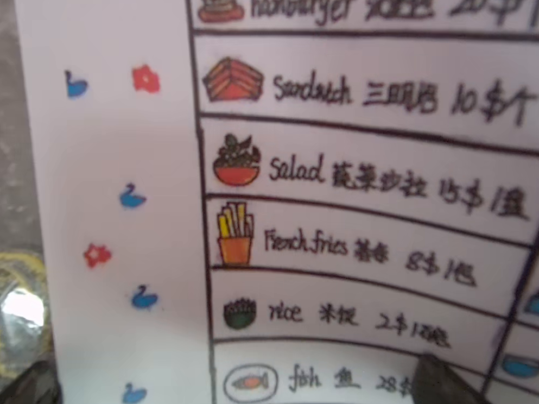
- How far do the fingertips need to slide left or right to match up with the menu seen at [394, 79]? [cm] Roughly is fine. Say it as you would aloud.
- right three centimetres
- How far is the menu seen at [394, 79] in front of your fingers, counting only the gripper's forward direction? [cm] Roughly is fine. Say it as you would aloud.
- one centimetre
